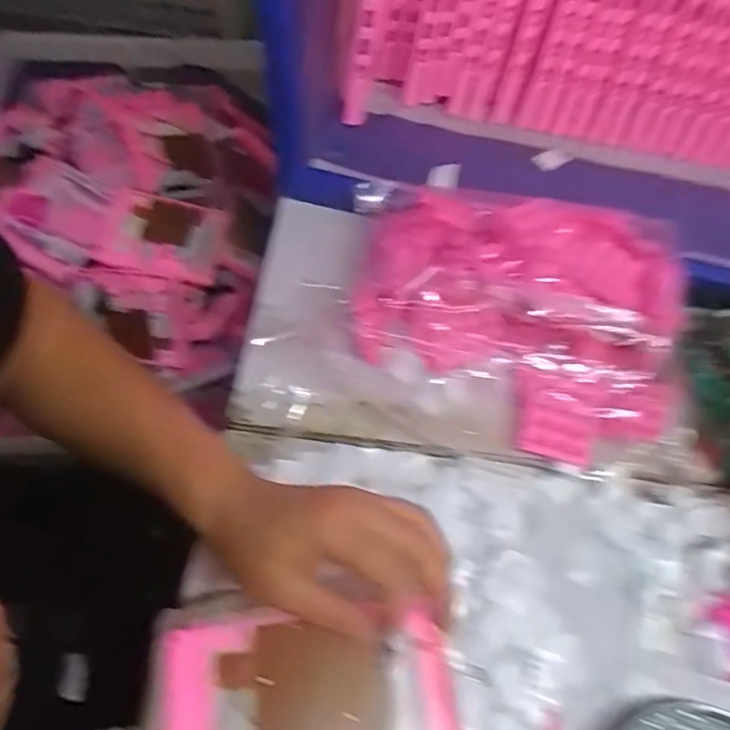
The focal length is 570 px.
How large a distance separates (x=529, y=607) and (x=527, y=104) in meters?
0.471

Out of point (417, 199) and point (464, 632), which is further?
point (417, 199)

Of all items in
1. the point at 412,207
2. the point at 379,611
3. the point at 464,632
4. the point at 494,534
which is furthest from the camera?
the point at 412,207

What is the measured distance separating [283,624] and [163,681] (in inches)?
2.95

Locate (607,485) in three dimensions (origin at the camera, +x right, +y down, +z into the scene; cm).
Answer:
(18.6, 9.2, 44.0)

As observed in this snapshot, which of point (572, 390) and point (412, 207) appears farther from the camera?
point (412, 207)

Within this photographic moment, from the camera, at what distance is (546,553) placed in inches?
16.36

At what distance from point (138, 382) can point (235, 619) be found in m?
0.165

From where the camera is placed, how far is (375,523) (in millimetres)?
320

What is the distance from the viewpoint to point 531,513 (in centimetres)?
43.0

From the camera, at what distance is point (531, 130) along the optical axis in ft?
1.976

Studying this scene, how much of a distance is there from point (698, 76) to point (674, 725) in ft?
1.701

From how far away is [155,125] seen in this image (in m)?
0.916

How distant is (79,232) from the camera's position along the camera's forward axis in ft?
2.698

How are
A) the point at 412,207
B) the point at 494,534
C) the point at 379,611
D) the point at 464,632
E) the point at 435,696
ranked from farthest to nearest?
1. the point at 412,207
2. the point at 494,534
3. the point at 464,632
4. the point at 435,696
5. the point at 379,611

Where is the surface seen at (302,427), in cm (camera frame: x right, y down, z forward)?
(-4.9, 4.9, 44.3)

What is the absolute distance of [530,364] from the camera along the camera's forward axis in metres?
0.421

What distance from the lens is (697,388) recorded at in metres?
0.451

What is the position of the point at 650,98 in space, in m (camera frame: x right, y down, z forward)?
(0.270, -0.252, 0.543)

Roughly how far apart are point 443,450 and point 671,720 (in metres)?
0.221

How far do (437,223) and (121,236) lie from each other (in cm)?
55.2

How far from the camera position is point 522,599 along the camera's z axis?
397 millimetres

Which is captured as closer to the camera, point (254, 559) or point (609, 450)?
point (254, 559)
